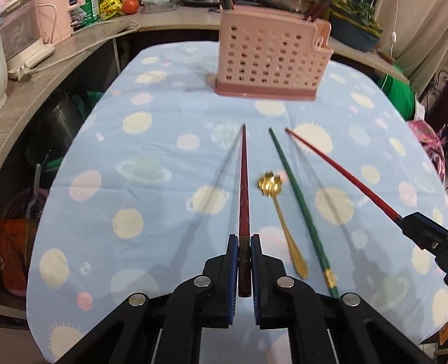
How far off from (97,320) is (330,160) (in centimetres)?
32.6

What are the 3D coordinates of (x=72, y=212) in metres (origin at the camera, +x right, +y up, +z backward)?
(-0.180, -0.035, -0.202)

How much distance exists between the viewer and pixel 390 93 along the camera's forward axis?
704mm

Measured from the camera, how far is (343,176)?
0.253 m

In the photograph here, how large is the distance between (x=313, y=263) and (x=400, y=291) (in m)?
0.132

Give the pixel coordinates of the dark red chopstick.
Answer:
[244, 185]

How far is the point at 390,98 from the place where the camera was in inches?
28.07

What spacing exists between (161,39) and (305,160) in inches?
24.57

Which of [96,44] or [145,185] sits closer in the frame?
[145,185]

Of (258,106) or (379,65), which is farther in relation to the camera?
(379,65)

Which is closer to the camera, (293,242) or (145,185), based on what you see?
(293,242)

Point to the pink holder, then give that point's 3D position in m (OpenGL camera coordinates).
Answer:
(271, 60), at (0.069, 0.186, -0.283)

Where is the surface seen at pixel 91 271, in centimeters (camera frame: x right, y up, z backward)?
(-13.5, -8.8, -17.0)

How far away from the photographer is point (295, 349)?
4.7cm

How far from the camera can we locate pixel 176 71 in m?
0.381

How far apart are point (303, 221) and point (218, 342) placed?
0.151 m

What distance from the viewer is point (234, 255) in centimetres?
10.2

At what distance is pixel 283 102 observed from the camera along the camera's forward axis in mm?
333

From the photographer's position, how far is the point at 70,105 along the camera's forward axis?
1.532ft
